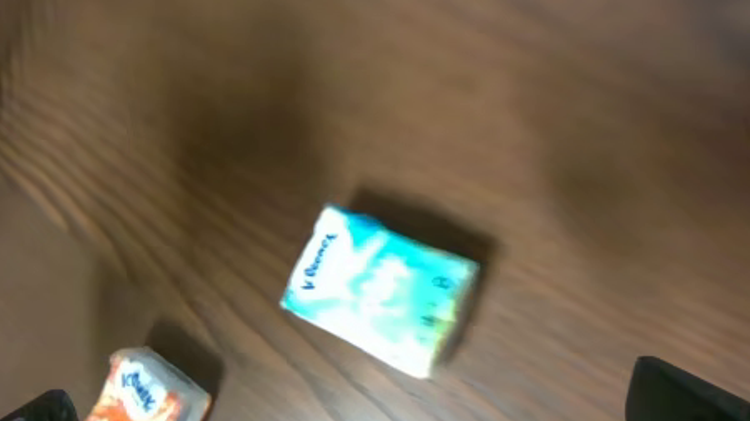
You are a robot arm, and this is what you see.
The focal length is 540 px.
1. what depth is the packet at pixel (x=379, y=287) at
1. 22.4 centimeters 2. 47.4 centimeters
1. 22.4 centimeters
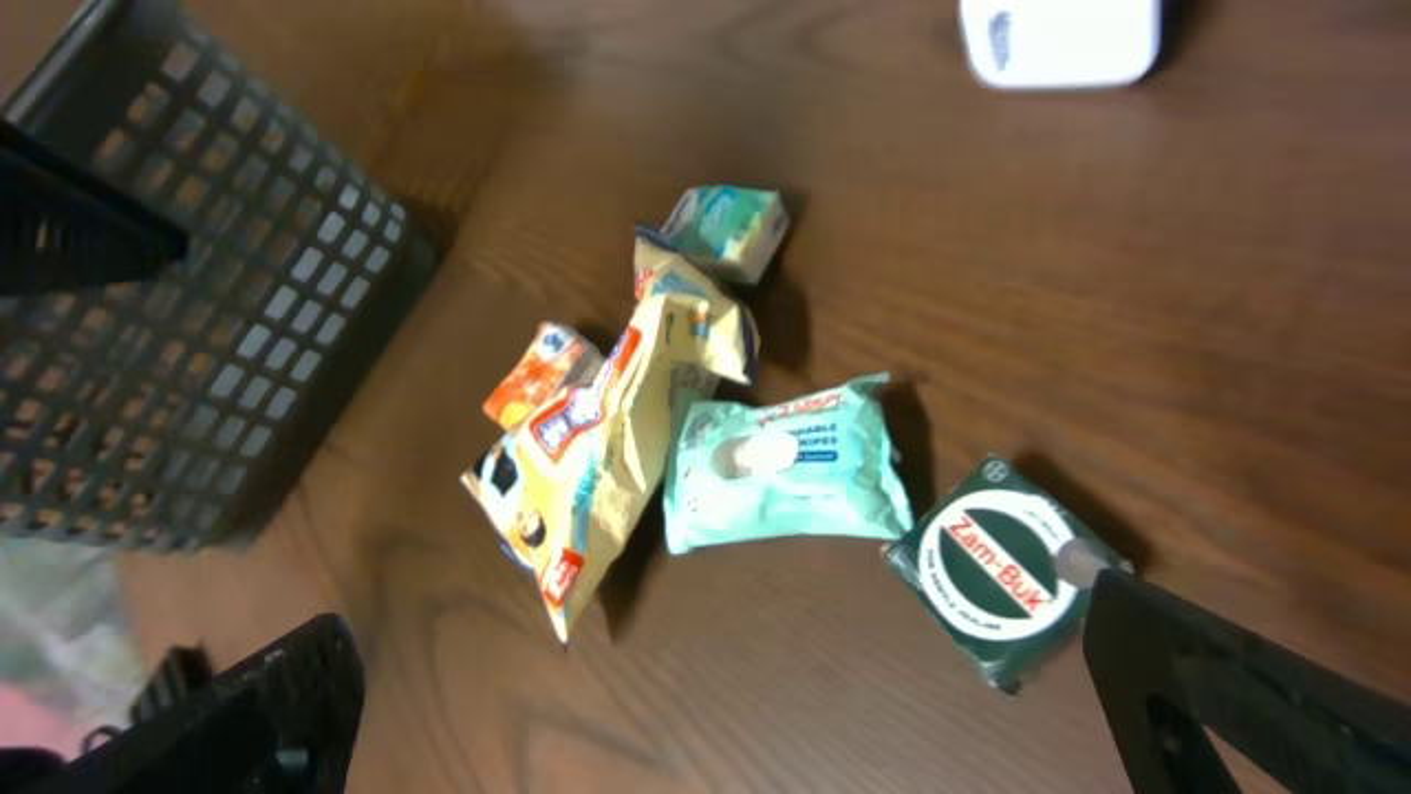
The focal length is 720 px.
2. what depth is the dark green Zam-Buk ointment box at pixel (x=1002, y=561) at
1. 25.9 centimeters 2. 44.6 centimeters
1. 25.9 centimeters
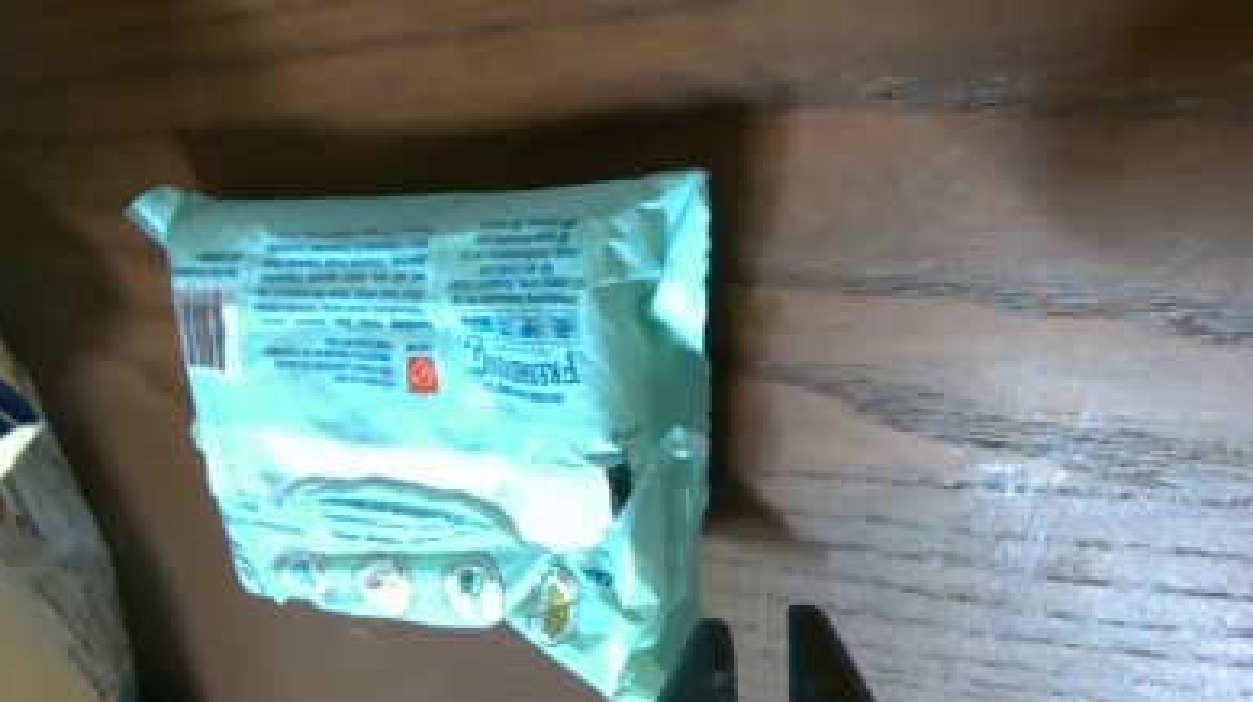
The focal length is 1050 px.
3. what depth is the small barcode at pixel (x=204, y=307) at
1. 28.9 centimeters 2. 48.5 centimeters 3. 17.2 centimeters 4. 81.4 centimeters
3. 17.2 centimeters
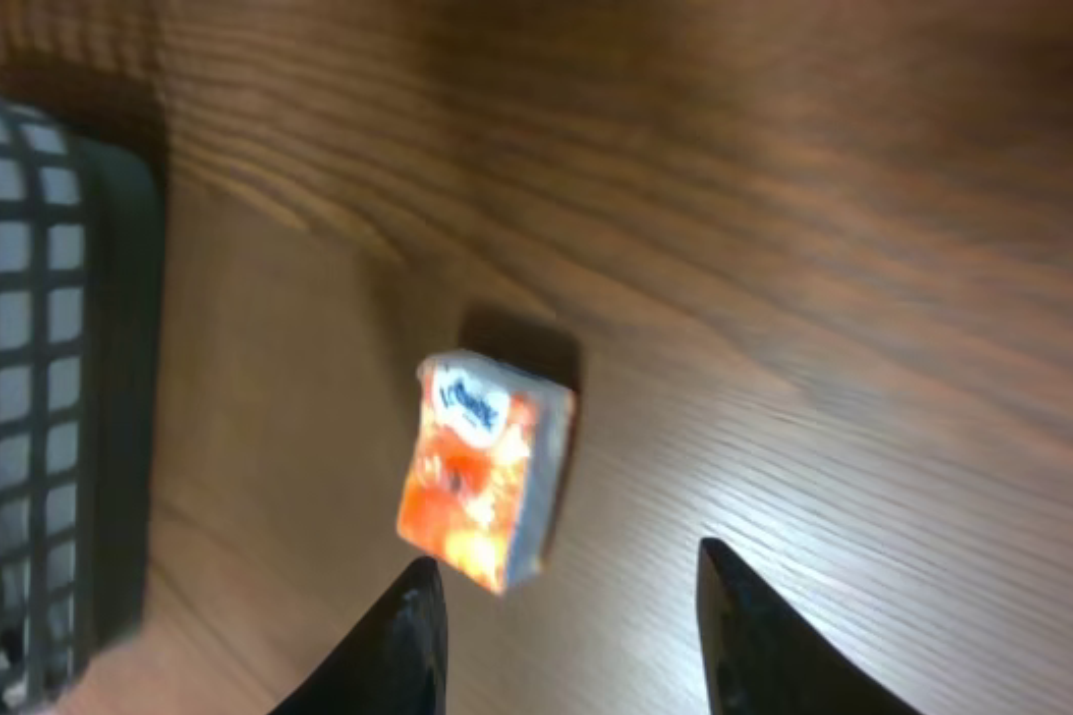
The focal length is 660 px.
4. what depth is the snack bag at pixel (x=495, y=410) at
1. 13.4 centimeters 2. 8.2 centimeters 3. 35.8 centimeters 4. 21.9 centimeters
4. 21.9 centimeters
